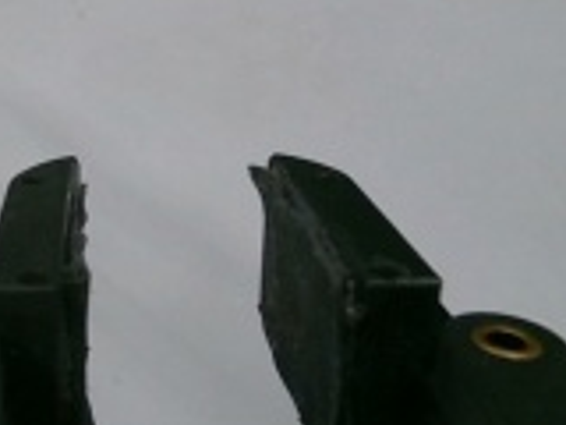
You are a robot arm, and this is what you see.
### Where along the depth axis is the point at [514, 189], counting from the camera?
[A] 18.6 in
[B] 12.1 in
[C] 7.9 in
[D] 5.1 in
[B] 12.1 in

### quick check: the point at [550, 178] or the point at [376, 228] closer to cam?
[A] the point at [376, 228]
[B] the point at [550, 178]
[A] the point at [376, 228]

### The point at [415, 8] nearer to the lens than the point at [199, 178]?
[A] Yes
[B] No
[B] No

